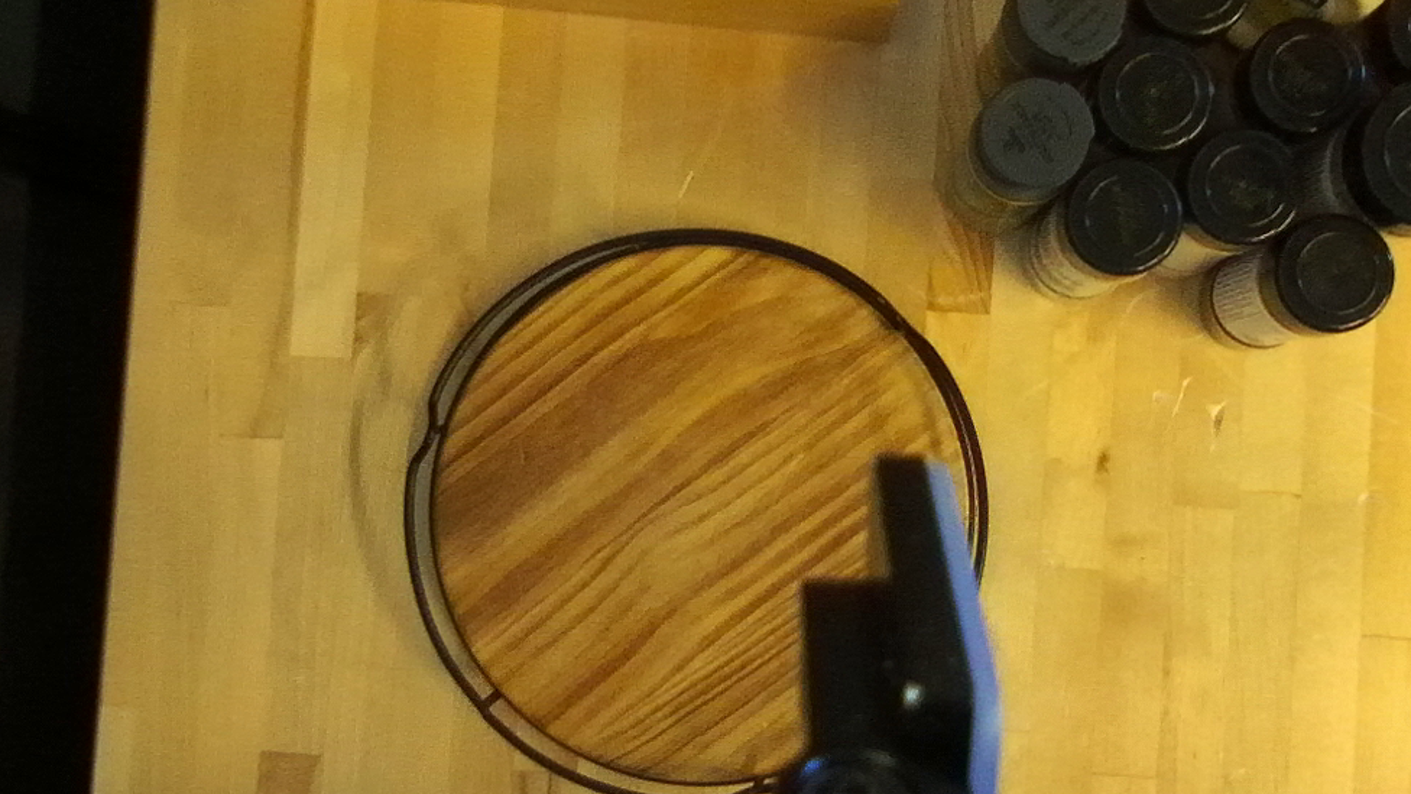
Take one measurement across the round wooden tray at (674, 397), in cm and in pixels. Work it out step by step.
Real size: about 24.5 cm
Edge pixels: (478, 707), (872, 289)
Apparent size = sqrt((872 - 478)^2 + (707 - 289)^2) = 574 px
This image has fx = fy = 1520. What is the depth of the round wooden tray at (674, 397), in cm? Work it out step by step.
Distance = focal length * real size / apparent size = 1520 * 24.5 / 574 = 64.9 cm
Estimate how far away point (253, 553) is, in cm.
67.5
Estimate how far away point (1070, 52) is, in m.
0.560
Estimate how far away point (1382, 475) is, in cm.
66.7
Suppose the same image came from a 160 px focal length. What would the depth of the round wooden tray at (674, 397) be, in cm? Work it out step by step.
Distance = focal length * real size / apparent size = 160 * 24.5 / 574 = 6.8 cm
